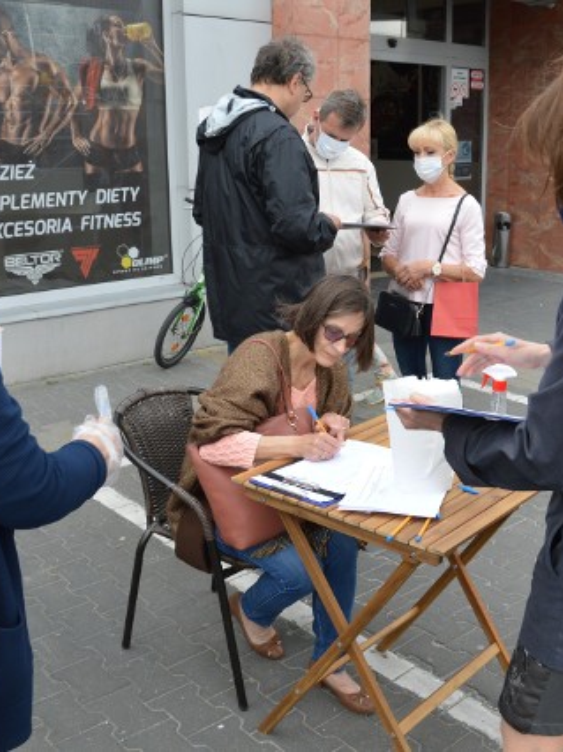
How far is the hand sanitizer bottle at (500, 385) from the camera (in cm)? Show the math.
Edges: (499, 363), (499, 413)
Real span ≈ 13.9 cm
Span in the image = 413 − 363 = 50 px
Focal length ≈ 930 px
Depth = focal length × real span / span in the image = 930 × 13.9 / 50 = 258.5 cm
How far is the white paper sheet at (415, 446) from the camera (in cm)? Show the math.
Edges: (412, 375), (426, 496)
Real span ≈ 31.4 cm
Span in the image = √((426 − 412)² + (496 − 375)²) = 122 px
Depth = focal length × real span / span in the image = 930 × 31.4 / 122 = 239.4 cm
